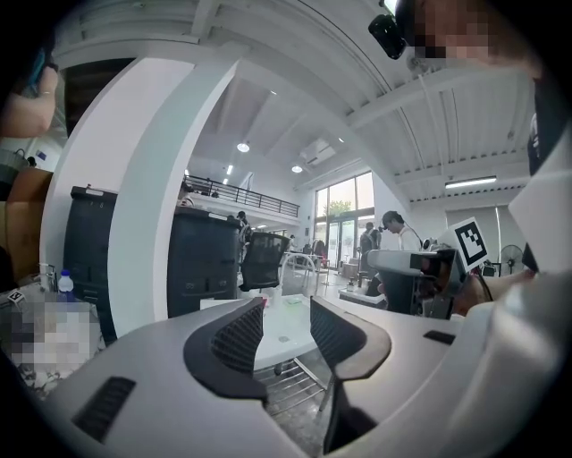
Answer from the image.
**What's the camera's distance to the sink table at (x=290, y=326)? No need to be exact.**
0.6 m

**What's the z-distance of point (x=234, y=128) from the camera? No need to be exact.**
4.7 m

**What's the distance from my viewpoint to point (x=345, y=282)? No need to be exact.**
3.8 m

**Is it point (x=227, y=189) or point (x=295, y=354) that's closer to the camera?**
Point (x=295, y=354)

